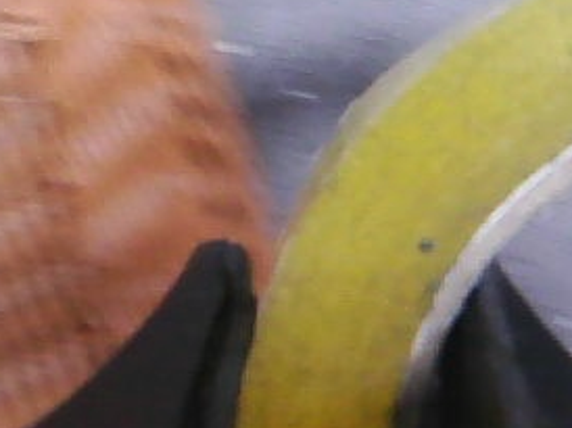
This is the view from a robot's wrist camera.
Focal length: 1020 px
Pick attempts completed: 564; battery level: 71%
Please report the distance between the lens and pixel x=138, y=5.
228mm

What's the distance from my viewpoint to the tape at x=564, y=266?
292mm

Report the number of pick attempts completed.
564 pick attempts

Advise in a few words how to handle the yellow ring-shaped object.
Grip its band firmly, without crushing it.

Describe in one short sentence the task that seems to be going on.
The gripper seems to be picking up or moving a yellow ring that looks like a roll of tape.

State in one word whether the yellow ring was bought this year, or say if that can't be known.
Unknown

